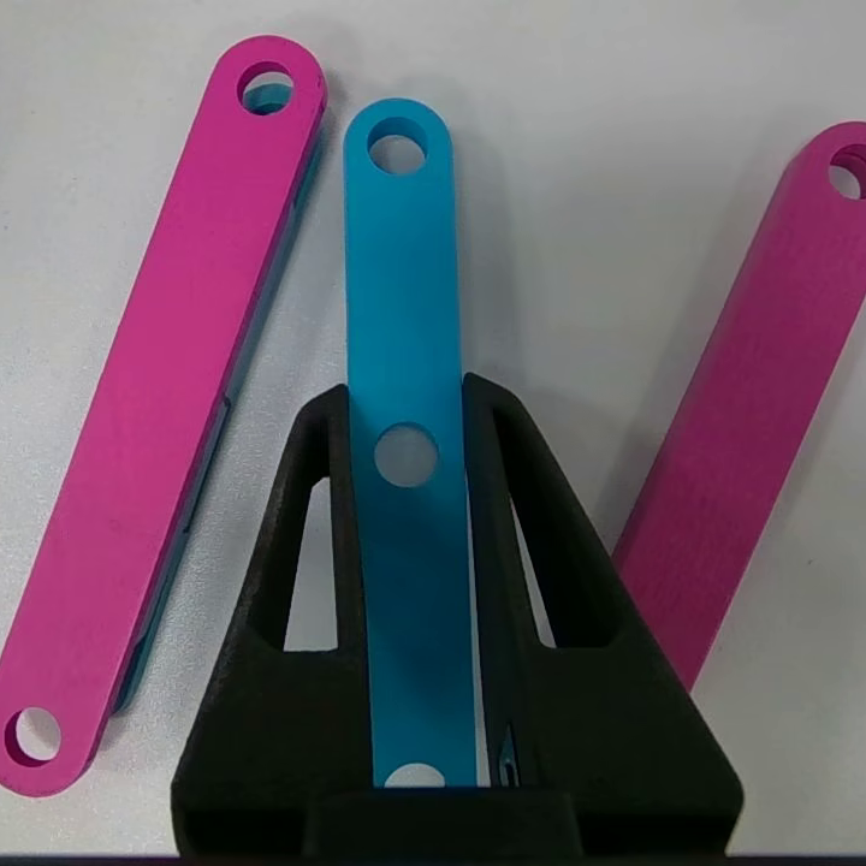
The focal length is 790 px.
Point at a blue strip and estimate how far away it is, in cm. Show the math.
Pixel: (403, 277)
Edges: (390, 99), (428, 764)
Span in the image = sqrt((428 - 390)^2 + (764 - 99)^2) = 666 px
True span ≈ 10.9 cm
Distance from the camera = focal length * true span / span in the image = 790 * 10.9 / 666 = 12.9 cm
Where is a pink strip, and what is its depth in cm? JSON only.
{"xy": [159, 410], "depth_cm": 12.8}
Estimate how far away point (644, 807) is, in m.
0.07
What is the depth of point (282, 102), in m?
0.14
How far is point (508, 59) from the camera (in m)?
0.14
